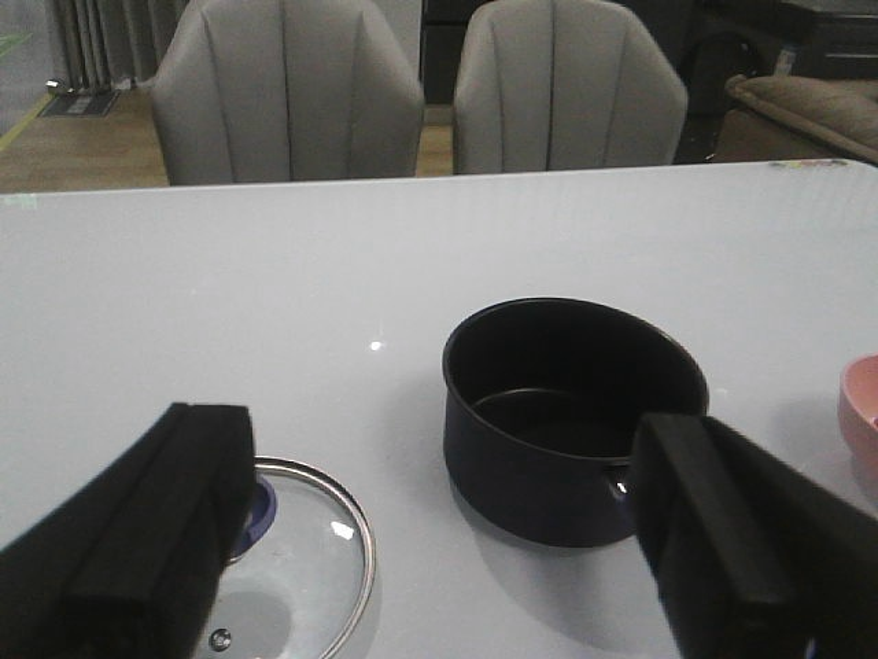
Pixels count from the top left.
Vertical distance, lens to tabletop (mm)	352
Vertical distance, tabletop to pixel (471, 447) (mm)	60
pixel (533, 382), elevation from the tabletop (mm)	18
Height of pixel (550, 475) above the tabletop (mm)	72
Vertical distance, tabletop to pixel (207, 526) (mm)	281
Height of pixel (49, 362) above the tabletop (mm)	0
